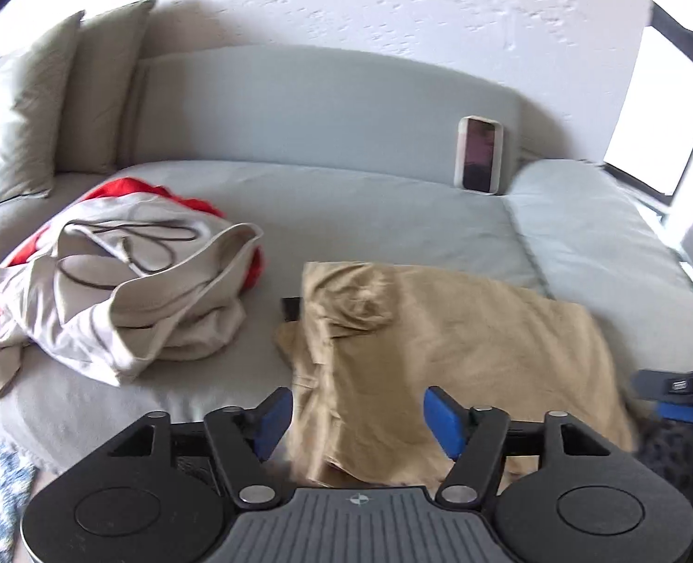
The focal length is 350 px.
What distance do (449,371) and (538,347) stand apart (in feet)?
0.283

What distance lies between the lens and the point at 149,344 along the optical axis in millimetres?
200

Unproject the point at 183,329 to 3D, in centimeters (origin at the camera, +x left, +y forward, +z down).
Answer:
(11.7, 22.5, 3.2)

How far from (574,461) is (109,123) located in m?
0.930

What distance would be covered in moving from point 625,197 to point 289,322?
2.151 ft

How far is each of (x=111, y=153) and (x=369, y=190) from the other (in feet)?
2.029

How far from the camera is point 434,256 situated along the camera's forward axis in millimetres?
397

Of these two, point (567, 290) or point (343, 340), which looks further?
point (567, 290)

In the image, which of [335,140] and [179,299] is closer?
[179,299]

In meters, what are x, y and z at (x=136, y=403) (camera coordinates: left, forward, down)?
(0.153, 0.202, 0.084)

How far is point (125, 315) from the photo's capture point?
0.651ft

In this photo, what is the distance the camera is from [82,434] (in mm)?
174

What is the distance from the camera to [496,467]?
6.4 centimetres

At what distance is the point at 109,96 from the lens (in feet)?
1.903

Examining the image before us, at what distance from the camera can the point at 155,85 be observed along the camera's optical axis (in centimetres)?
62.5

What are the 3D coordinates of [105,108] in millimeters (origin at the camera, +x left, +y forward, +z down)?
(569, 582, -421)

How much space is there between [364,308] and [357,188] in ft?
1.075

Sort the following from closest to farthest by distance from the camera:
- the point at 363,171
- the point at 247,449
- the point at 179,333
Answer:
the point at 247,449 < the point at 179,333 < the point at 363,171

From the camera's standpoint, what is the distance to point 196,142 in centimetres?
66.6

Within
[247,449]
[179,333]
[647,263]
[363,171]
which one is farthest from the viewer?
[363,171]

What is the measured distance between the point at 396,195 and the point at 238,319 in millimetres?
353

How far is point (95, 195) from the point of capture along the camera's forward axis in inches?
12.56
